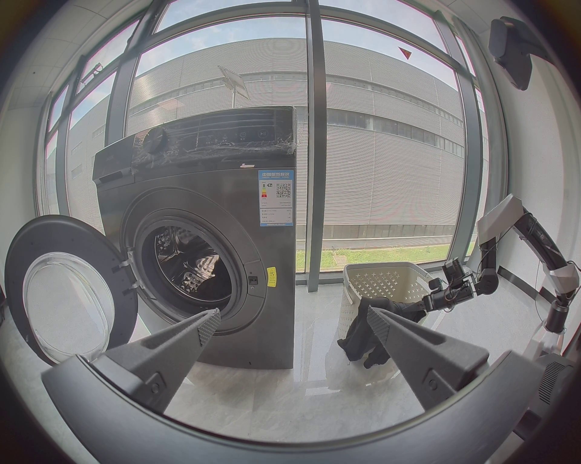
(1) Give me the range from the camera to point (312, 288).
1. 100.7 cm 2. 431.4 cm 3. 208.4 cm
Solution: 1
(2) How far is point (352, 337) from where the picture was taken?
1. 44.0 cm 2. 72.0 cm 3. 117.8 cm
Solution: 1
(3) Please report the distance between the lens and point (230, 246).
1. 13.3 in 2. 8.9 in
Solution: 1
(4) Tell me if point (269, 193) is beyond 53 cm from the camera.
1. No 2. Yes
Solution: 1
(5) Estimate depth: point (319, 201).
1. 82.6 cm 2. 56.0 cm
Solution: 1
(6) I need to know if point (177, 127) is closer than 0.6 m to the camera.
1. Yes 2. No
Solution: 1
